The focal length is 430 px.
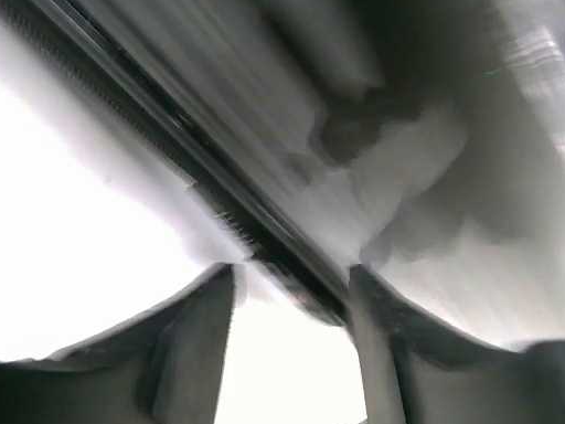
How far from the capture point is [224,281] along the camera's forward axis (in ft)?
0.434

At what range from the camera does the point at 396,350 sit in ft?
0.245

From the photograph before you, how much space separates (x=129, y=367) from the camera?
0.067 metres

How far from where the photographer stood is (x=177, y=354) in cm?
8.6

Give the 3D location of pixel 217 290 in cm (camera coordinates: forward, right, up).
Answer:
(12.5, -1.8, -2.3)

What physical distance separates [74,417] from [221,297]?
0.239 feet

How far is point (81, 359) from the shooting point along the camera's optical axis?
0.234 feet

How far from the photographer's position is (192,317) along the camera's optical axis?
99mm

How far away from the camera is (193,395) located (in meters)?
0.096

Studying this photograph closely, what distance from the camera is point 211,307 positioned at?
0.378 ft

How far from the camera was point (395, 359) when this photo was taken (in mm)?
72

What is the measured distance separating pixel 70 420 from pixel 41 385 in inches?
0.43

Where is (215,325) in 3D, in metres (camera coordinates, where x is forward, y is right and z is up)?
(0.119, -0.018, -0.031)

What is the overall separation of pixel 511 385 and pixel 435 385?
0.044 feet

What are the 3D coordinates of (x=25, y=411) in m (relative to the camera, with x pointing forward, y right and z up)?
(0.047, -0.028, -0.021)
